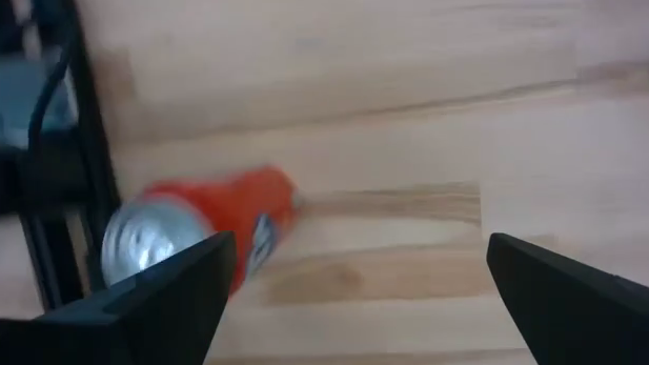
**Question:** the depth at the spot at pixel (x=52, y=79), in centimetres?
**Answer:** 25.3

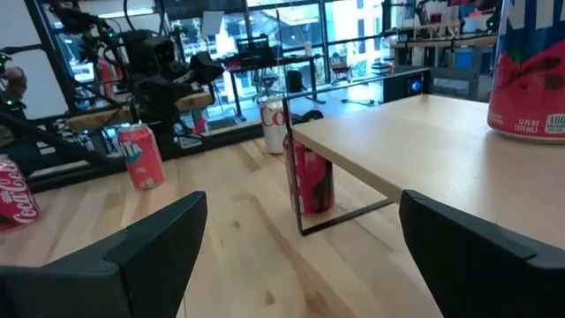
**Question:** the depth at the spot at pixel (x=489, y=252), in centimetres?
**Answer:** 7.1

